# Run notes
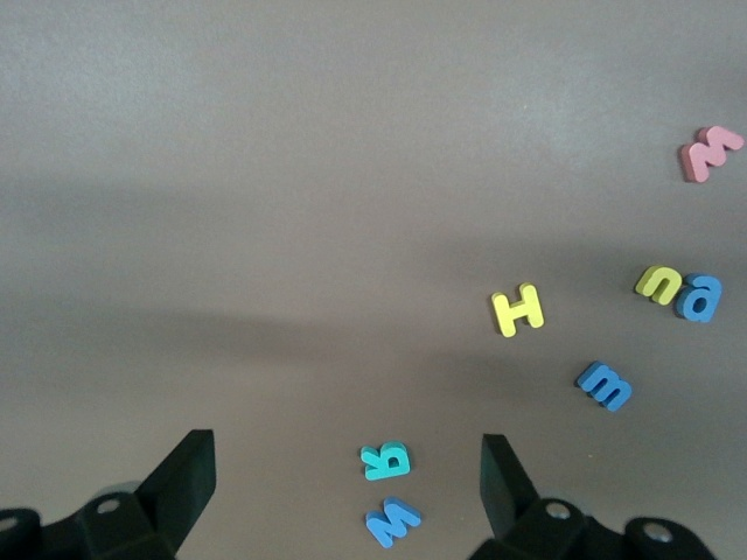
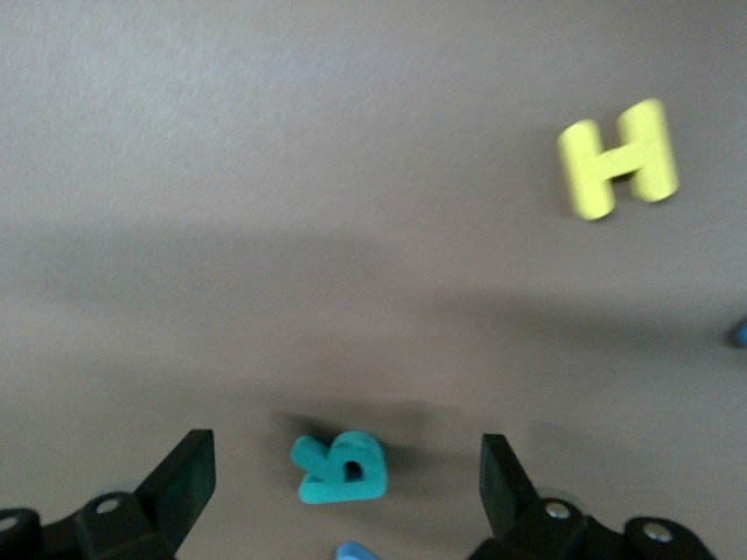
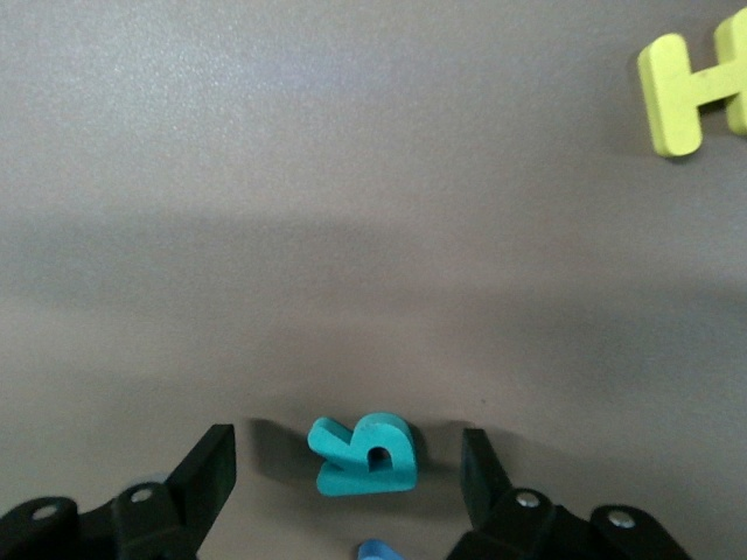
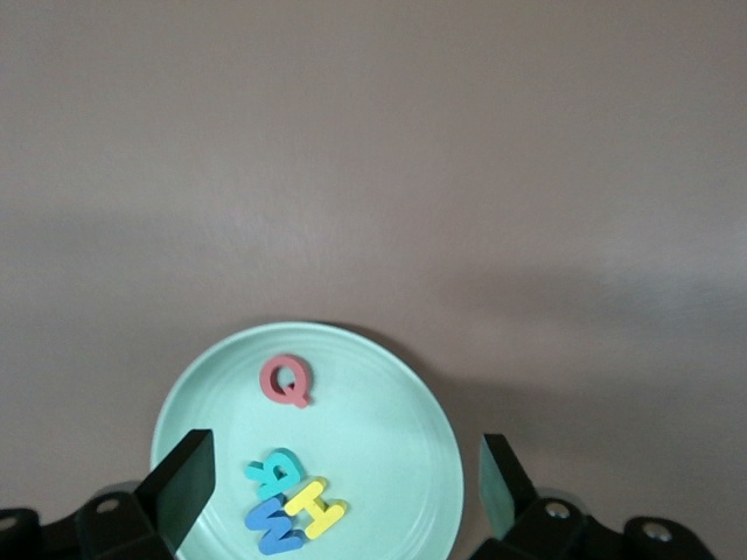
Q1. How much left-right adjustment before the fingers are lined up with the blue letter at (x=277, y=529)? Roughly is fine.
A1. Something like 0.06m left.

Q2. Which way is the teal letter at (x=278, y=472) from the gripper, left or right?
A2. It's left for the teal letter at (x=278, y=472).

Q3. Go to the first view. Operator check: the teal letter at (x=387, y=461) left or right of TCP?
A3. Easy: right.

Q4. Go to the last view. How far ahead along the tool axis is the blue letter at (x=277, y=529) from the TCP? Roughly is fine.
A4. That'd be 0.13m.

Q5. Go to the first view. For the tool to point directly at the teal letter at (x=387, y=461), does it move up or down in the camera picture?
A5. Down, toward the teal letter at (x=387, y=461).

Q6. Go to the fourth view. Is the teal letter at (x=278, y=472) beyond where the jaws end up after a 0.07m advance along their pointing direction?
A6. Yes

